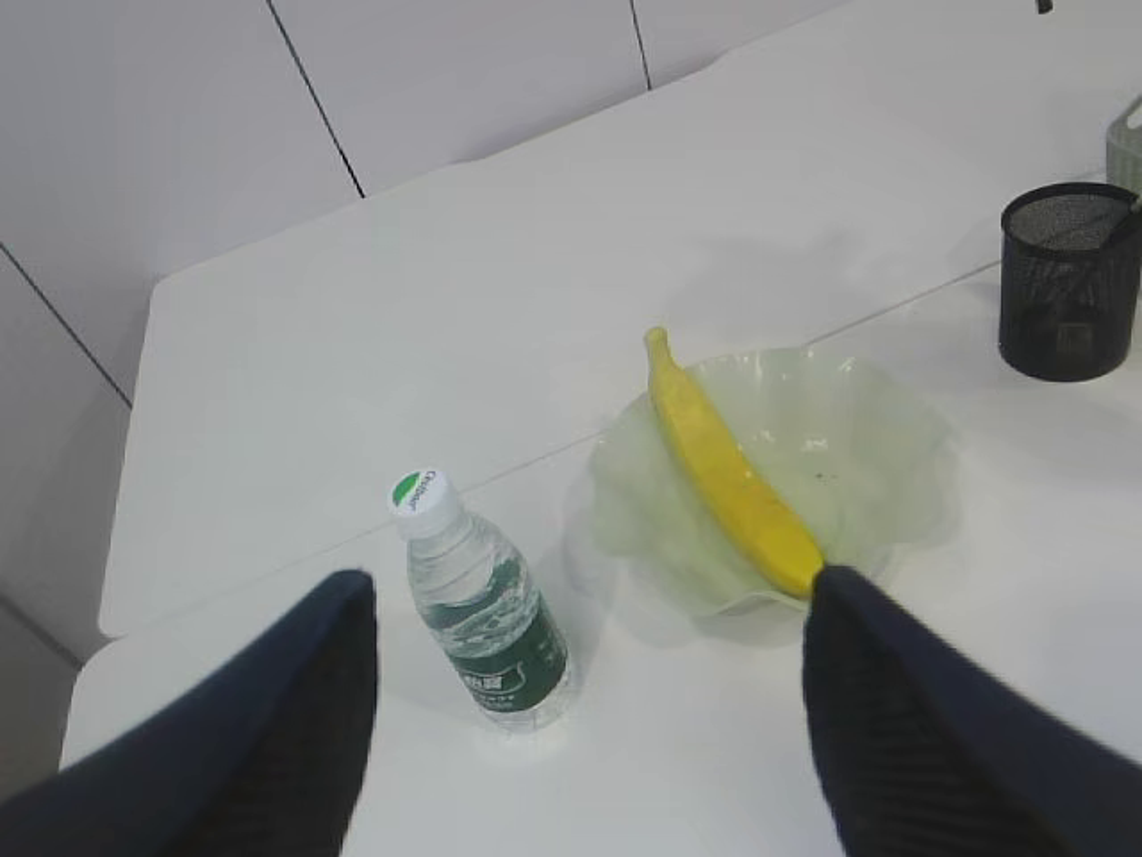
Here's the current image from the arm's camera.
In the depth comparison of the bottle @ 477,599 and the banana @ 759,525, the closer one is the bottle.
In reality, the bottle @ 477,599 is 5.5 cm wide.
